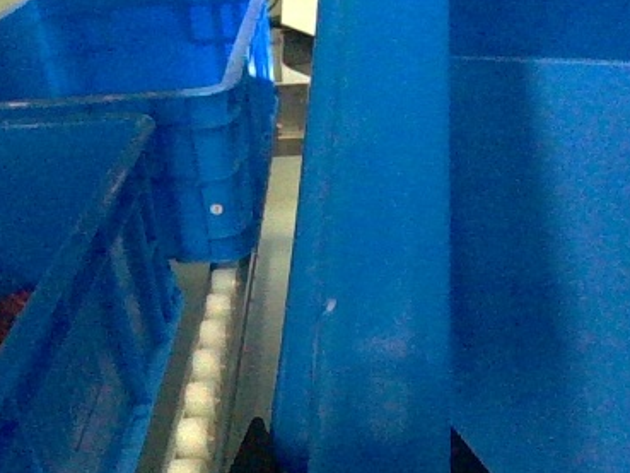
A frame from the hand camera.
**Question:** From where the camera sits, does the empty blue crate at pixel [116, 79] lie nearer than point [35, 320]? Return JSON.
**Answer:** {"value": false}

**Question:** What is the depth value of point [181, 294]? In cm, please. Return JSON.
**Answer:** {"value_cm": 57.5}

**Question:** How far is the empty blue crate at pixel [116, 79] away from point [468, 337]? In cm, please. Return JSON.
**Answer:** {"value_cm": 80.6}

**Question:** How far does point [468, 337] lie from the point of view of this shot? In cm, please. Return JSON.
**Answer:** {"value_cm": 24.4}

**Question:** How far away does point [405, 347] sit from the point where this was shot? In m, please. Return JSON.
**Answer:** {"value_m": 0.077}

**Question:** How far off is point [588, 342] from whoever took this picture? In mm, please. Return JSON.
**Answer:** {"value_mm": 242}

